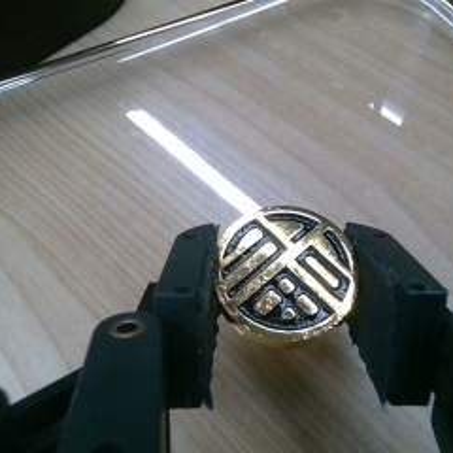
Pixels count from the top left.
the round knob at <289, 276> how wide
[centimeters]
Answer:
2.8 cm
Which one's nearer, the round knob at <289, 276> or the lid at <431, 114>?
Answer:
The round knob
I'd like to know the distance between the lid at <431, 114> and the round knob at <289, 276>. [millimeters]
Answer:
108 mm
